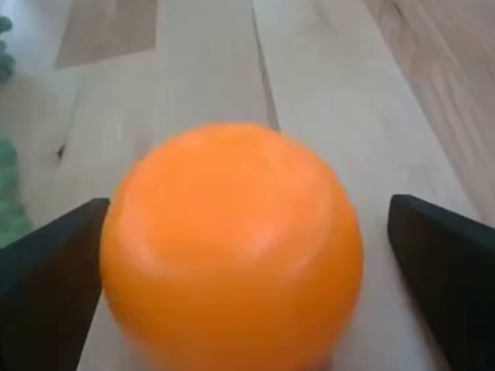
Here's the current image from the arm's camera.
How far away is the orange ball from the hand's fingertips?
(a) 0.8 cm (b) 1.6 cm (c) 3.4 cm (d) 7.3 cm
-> (c) 3.4 cm
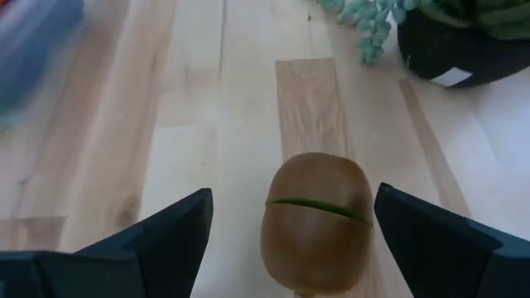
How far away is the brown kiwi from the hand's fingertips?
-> 1.3 cm
